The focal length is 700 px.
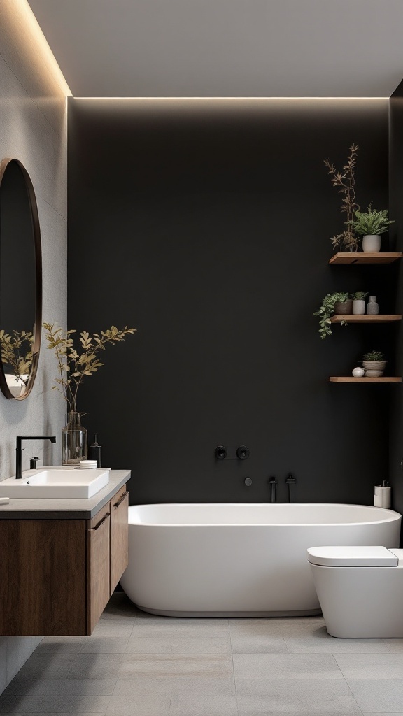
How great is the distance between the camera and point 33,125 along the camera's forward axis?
12.6 ft

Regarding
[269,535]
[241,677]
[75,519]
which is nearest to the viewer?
[75,519]

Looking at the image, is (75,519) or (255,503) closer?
(75,519)

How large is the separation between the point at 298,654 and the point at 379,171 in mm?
3124

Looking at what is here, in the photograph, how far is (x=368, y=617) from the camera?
3.76m

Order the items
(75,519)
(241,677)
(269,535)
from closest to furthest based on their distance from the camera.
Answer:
1. (75,519)
2. (241,677)
3. (269,535)

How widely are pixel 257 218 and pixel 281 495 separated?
188 centimetres

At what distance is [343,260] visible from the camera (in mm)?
4590

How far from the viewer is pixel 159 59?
4098mm

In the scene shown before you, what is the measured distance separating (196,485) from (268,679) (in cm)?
165

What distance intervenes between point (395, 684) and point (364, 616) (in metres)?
0.60

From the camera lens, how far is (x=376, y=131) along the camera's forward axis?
4.79 metres

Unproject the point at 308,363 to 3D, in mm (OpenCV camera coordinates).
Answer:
(720, 35, 4746)

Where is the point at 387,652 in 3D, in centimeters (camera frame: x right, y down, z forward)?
(95, 150, 357)

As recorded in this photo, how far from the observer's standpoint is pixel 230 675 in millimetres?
3260

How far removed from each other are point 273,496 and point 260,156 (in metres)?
2.30

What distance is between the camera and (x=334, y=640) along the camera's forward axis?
3.76 metres

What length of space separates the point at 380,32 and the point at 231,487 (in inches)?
114

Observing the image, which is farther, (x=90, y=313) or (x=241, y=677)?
(x=90, y=313)

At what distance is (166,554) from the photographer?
406 centimetres

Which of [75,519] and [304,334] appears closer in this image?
[75,519]

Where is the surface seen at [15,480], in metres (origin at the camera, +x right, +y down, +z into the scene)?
(-0.82, 0.54, 3.10)

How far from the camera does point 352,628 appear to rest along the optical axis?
3.76m
